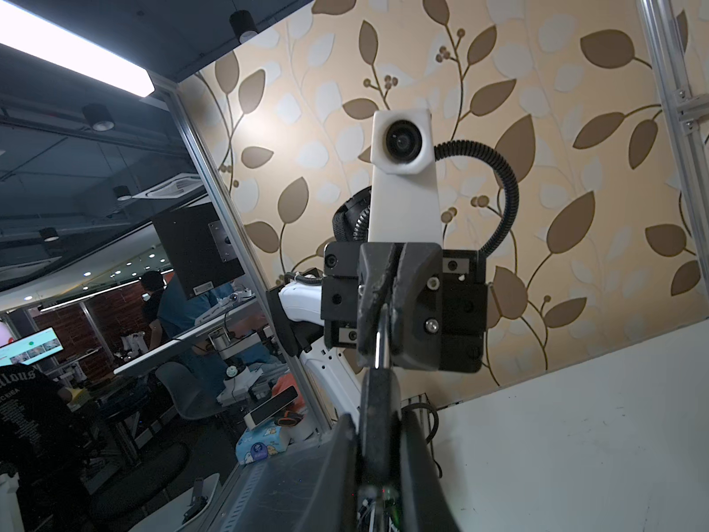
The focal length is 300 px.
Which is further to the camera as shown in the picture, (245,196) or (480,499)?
(245,196)

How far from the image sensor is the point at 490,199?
2.230 feet

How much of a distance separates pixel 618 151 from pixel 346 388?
0.753 metres

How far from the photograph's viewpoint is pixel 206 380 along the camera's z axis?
1620 mm

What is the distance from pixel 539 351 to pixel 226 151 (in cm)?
92.7

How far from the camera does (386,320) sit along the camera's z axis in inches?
4.20

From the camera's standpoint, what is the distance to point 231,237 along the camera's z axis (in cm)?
79.8

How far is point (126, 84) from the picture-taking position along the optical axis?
0.596m

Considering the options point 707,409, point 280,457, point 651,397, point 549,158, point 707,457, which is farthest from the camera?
point 280,457

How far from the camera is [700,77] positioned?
1.696ft

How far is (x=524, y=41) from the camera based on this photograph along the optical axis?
60.7 centimetres

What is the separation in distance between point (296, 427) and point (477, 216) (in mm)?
729

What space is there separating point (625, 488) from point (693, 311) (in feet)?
1.746

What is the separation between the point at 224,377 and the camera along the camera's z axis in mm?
1439

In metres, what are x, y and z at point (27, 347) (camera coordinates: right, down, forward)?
(-2.616, 0.607, 2.669)

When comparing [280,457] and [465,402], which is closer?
[465,402]

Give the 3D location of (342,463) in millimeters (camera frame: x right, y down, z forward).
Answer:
(-2, 41, 69)

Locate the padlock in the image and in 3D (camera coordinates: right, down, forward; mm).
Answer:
(378, 405), at (7, 37, 84)
